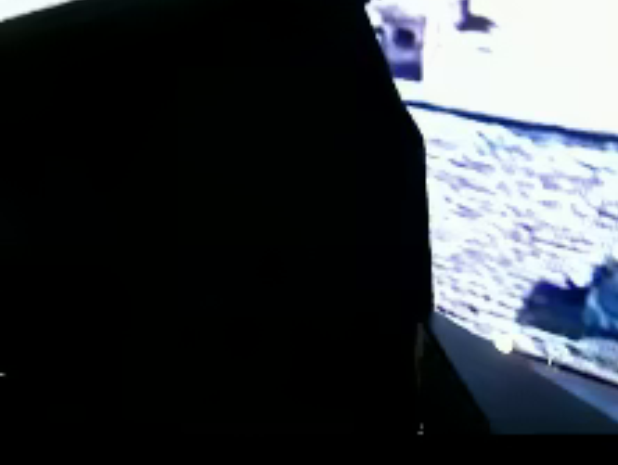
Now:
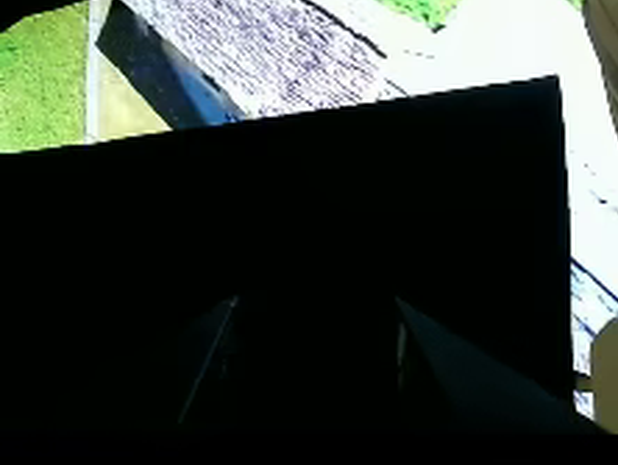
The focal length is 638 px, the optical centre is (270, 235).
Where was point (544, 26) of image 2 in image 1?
out of view
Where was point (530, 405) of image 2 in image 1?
on the gripper
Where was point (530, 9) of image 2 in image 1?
out of view
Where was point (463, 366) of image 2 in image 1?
on the gripper
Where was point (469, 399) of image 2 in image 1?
on the gripper
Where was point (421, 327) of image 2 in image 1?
on the gripper
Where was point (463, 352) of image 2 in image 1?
on the gripper
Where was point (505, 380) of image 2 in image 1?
on the gripper
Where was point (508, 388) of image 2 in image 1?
on the gripper
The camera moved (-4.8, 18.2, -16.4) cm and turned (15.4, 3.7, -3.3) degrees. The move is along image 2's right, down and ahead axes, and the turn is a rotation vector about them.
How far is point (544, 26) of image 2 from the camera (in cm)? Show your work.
Same point in image 1: out of view, so can't triangulate
Depth by eye: about 32.2 cm
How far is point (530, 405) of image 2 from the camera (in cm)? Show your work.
Same point in image 1: it moves with the camera, so can't triangulate
Depth by eye: about 10.9 cm
